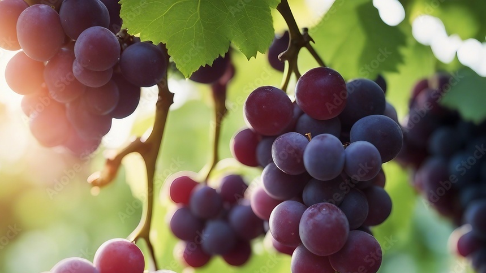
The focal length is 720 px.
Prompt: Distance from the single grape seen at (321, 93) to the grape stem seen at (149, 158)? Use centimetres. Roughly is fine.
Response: 9 cm

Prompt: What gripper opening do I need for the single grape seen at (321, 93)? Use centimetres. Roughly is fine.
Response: 2 cm

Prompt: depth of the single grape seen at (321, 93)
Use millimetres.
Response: 271 mm

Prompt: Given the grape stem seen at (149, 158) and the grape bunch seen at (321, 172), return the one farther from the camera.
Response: the grape stem

